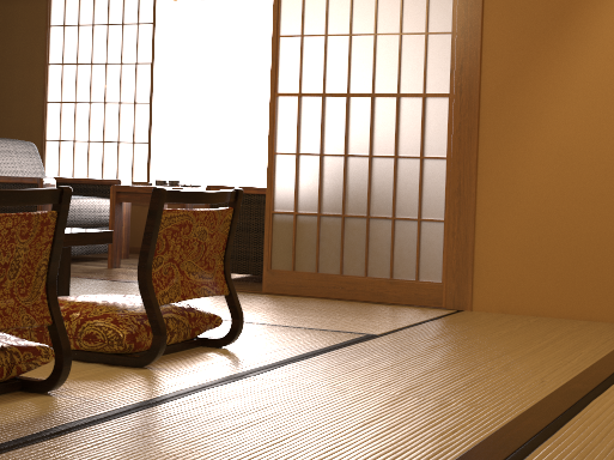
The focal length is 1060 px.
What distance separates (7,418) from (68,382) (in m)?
0.45

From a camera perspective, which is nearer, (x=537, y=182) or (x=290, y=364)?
(x=290, y=364)

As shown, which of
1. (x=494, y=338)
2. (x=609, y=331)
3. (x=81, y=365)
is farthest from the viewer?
(x=609, y=331)

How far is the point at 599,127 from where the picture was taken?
4.59 metres

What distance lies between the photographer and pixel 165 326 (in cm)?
325

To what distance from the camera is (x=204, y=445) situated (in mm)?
2372

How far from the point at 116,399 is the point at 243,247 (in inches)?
120

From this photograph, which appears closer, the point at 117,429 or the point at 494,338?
the point at 117,429

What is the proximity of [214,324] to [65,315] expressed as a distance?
1.80 feet

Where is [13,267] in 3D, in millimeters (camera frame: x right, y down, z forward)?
(-723, 92, 2715)

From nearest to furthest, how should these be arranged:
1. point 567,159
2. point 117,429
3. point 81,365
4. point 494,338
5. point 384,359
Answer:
1. point 117,429
2. point 81,365
3. point 384,359
4. point 494,338
5. point 567,159

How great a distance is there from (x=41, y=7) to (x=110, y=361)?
215 inches

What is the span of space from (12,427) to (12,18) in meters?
6.33

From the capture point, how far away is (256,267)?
5.81 meters

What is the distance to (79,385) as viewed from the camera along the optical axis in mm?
2992

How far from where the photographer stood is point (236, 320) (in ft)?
11.9

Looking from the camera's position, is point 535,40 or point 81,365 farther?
point 535,40

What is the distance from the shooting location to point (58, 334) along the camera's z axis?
9.27ft

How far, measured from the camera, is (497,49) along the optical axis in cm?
479

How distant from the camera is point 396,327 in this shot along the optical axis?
4.27m

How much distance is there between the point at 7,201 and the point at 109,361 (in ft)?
2.72

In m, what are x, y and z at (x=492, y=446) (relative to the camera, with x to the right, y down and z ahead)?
(0.35, 0.41, 2.02)

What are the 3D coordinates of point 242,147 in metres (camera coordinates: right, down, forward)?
(-0.87, -1.11, 14.45)
